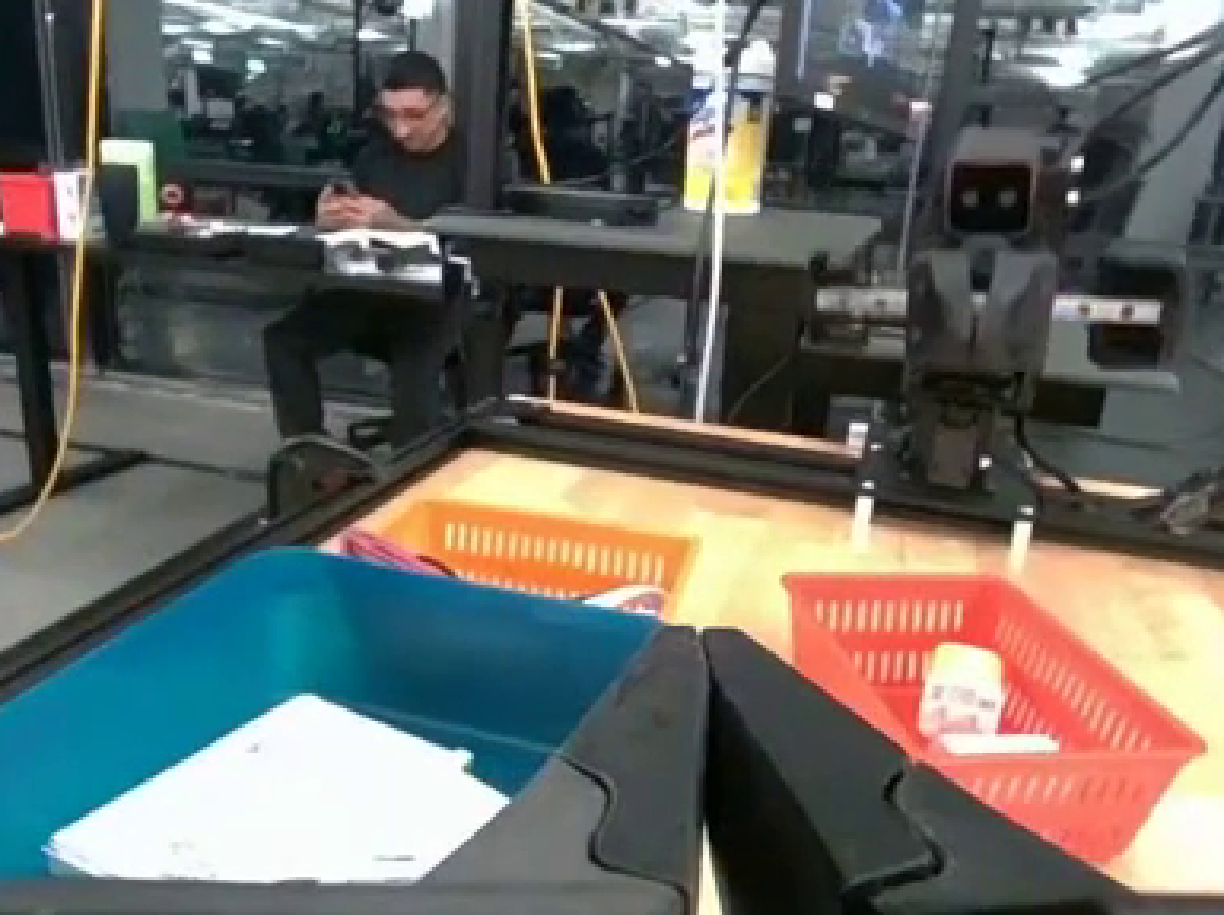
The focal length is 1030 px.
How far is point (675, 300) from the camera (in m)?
1.129
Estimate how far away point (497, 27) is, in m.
1.158
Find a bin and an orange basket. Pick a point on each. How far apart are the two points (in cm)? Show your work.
Bin: pixel (472, 662), depth ≈ 43.3 cm
Orange basket: pixel (875, 617), depth ≈ 49.1 cm
Gap in the image plane ≈ 18.7 cm
Depth gap = 49.1 - 43.3 = 5.8 cm
Distance = √(gap in the image plane² + depth gap²) = √(18.7² + 5.8²) = 19.6 cm
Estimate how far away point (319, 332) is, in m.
2.855
